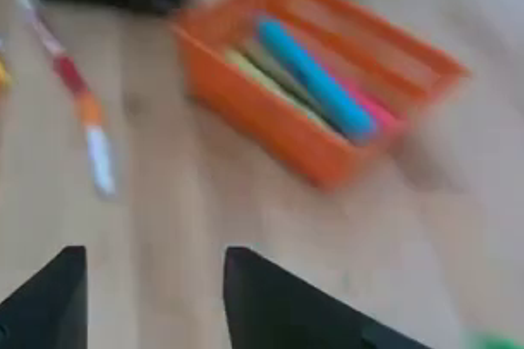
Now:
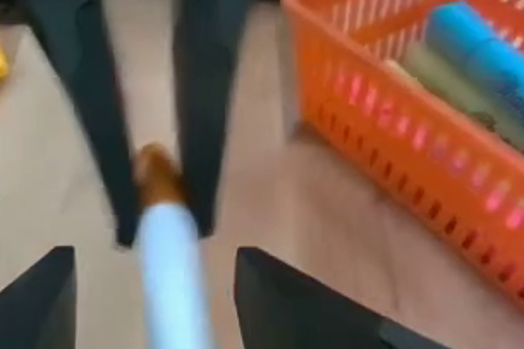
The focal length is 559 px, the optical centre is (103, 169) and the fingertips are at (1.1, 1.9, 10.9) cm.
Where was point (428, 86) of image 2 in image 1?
[257, 66]
